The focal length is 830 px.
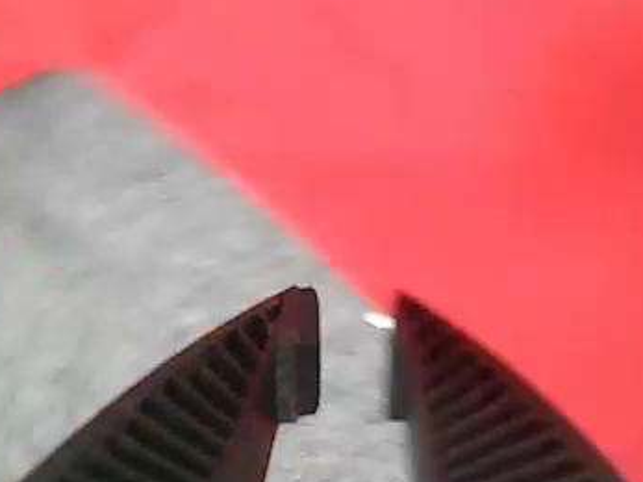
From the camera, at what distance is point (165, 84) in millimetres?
201

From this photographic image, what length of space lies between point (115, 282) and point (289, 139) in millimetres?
63

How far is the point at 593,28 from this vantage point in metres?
0.188

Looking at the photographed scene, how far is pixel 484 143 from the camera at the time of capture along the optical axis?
0.203 m

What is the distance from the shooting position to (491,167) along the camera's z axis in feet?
0.674

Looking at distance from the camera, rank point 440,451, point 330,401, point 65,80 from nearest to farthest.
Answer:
point 440,451 → point 65,80 → point 330,401

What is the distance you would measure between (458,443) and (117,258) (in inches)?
5.73

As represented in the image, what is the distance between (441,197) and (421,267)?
2.1 cm

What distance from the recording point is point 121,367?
9.50 inches

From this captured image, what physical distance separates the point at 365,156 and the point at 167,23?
57 millimetres

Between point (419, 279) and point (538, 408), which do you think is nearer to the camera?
point (538, 408)

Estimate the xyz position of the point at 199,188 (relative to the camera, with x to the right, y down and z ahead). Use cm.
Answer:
(-3.1, -1.3, 21.3)

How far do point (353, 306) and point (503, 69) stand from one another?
7.6cm

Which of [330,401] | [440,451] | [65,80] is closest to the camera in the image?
[440,451]

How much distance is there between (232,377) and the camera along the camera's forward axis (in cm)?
11.4

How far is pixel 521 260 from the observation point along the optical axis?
0.217 meters

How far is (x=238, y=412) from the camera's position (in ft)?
0.346

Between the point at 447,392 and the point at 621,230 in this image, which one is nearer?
the point at 447,392

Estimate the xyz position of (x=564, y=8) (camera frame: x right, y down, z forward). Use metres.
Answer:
(0.056, -0.053, 0.186)

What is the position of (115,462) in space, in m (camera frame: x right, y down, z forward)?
(-0.022, 0.023, 0.093)

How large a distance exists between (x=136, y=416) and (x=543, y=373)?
0.518 ft

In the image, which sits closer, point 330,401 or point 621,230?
point 621,230

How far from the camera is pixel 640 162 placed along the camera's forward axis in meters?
0.202
